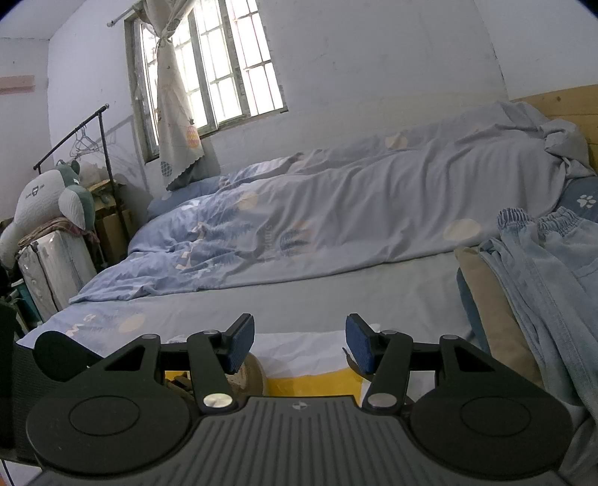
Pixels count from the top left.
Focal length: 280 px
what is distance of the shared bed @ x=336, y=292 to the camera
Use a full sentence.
The camera sees the shared bed @ x=336, y=292 at a depth of 0.535 metres.
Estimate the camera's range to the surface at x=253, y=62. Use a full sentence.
The surface at x=253, y=62 appears at a camera distance of 1.329 metres.
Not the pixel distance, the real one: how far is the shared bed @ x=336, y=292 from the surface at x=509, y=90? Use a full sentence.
Taking depth into account, the shared bed @ x=336, y=292 and the surface at x=509, y=90 are 1.397 metres apart.
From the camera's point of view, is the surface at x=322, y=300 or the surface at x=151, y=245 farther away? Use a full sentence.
Of the surface at x=151, y=245 and the surface at x=322, y=300, the one farther from the camera is the surface at x=151, y=245.
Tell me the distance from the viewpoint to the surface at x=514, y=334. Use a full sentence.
The surface at x=514, y=334 is at a depth of 0.228 metres.
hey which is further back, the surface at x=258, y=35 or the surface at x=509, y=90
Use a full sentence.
Depth comparison of the surface at x=258, y=35 and the surface at x=509, y=90: the farther is the surface at x=258, y=35.
